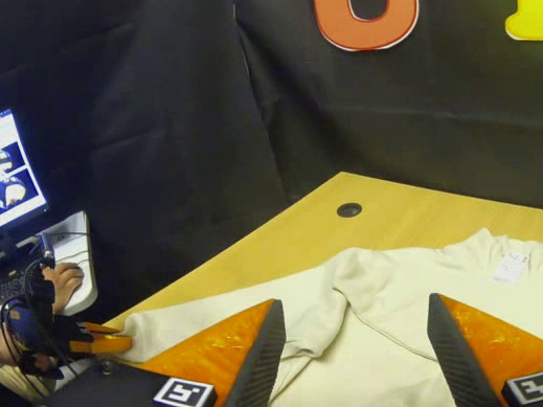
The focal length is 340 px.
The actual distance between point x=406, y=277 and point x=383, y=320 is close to 9.5 cm.
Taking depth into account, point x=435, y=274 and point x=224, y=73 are 80.6 cm apart.
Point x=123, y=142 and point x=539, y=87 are 104.0 cm apart.
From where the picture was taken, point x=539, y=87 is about 39.2 cm away.
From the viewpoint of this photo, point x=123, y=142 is 93.2 cm away.
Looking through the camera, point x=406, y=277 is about 46.9 cm away.
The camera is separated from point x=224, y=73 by 90.3 cm.
